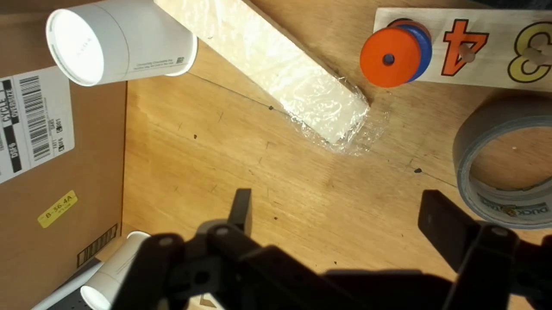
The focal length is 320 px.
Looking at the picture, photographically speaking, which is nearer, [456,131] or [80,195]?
[456,131]

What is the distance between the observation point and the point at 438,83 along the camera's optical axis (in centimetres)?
26.3

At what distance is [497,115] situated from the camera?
232mm

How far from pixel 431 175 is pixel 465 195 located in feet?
0.186

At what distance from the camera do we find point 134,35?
0.268 meters

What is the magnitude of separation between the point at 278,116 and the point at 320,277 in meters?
0.260

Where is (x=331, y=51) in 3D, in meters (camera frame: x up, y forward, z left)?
(0.095, 0.283, -0.049)

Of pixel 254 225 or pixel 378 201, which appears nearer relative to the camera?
pixel 378 201

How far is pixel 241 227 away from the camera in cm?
12.4

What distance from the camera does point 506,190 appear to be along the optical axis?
27.7 cm

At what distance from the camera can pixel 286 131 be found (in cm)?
33.9

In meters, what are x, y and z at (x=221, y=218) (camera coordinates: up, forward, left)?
(-0.085, 0.439, 0.078)

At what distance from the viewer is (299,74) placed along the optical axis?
11.04 inches

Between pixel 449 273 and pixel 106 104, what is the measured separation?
0.431 metres

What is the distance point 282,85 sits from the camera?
11.42 inches

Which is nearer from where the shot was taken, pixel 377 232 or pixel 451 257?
pixel 451 257

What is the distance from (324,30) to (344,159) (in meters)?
0.128

